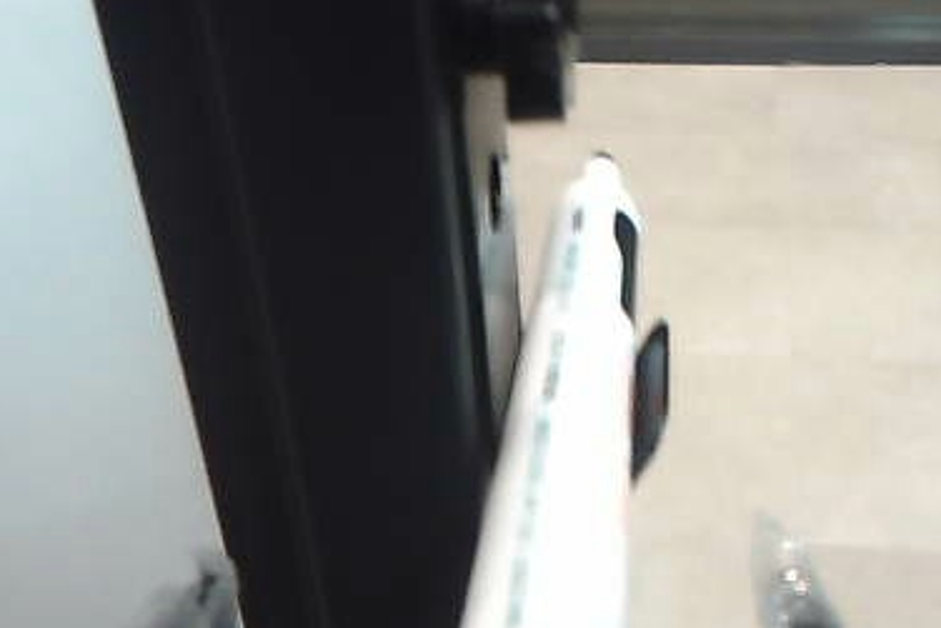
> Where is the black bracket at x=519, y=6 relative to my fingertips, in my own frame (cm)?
That's 0.0 centimetres right, 3.8 centimetres up and 3.4 centimetres forward.
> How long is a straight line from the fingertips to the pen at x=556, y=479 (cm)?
Around 2.0 centimetres to the pen at x=556, y=479.
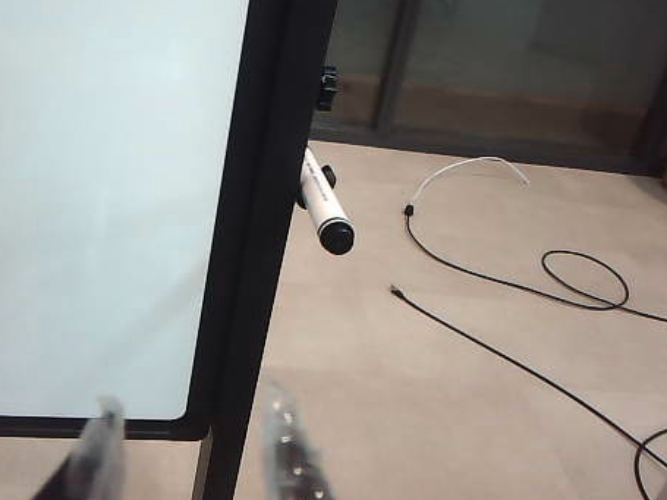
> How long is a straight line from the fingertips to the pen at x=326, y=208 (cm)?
Around 20.2 centimetres to the pen at x=326, y=208.
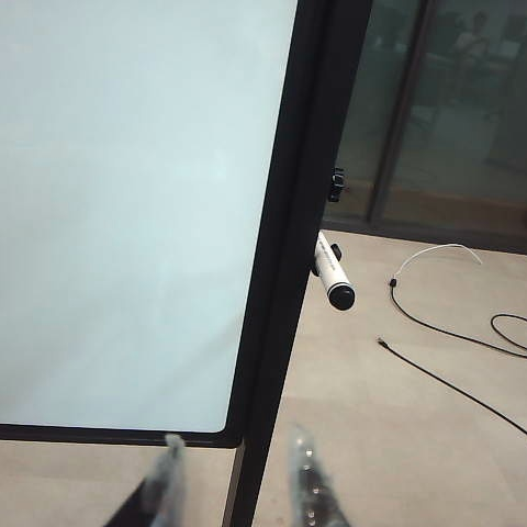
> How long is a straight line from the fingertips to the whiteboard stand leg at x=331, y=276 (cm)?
Around 19.9 centimetres to the whiteboard stand leg at x=331, y=276.
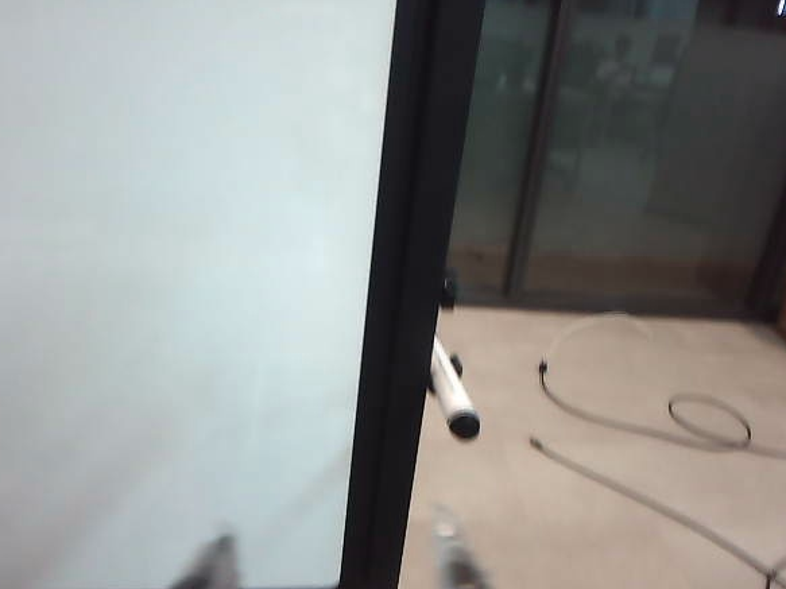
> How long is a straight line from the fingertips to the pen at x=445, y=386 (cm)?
Around 22.0 centimetres to the pen at x=445, y=386.
